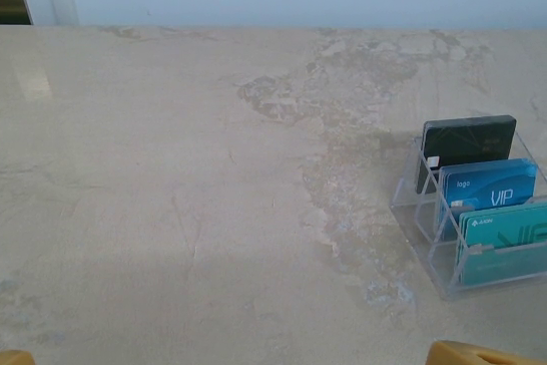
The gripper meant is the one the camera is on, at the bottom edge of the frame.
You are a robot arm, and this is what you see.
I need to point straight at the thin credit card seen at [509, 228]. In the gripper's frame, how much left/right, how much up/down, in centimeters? right: 22.0 cm, down: 6.5 cm
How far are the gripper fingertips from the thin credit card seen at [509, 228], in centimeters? roughly 30.3 cm
